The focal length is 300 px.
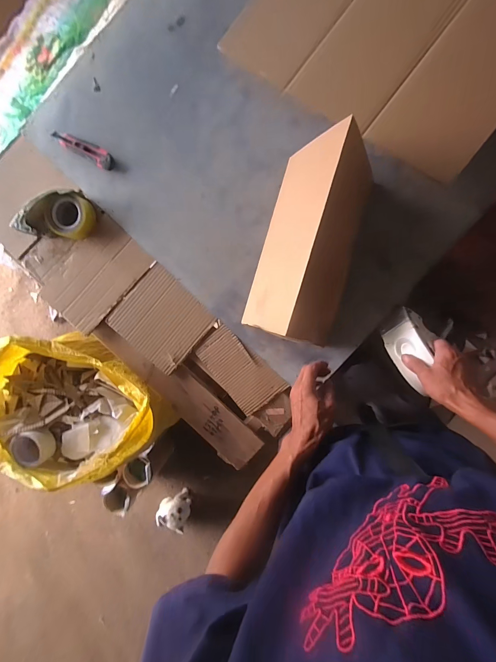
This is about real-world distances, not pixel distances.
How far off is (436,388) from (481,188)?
1.577 ft

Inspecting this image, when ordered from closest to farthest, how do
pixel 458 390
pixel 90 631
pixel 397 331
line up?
1. pixel 458 390
2. pixel 397 331
3. pixel 90 631

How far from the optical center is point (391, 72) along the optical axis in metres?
0.613

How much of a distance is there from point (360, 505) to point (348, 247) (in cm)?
49.9

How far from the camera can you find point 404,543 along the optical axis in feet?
0.833

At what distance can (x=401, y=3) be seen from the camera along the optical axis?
22.95 inches

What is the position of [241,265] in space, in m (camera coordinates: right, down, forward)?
(-0.015, -0.153, 0.693)

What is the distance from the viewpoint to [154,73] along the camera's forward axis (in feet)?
2.277

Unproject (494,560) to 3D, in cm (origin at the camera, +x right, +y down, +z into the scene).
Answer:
(19.2, 17.9, 23.1)

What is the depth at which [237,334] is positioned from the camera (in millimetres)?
698

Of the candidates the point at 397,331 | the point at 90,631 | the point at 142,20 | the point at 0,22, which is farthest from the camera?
the point at 90,631

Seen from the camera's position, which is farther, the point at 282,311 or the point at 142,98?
the point at 142,98

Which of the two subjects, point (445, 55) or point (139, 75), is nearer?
point (445, 55)

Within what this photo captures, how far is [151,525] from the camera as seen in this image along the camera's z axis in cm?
148.5

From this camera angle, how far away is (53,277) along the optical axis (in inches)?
28.15

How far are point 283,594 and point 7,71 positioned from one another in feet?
7.302

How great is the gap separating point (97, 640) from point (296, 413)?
2.064 metres

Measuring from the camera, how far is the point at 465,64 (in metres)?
0.582

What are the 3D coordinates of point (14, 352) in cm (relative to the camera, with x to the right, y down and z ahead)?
(-54.8, 4.9, 69.6)

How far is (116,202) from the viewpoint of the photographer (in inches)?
27.45

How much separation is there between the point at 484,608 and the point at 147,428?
2.148 feet

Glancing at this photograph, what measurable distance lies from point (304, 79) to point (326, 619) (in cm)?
86.5

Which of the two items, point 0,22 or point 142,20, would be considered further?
point 0,22
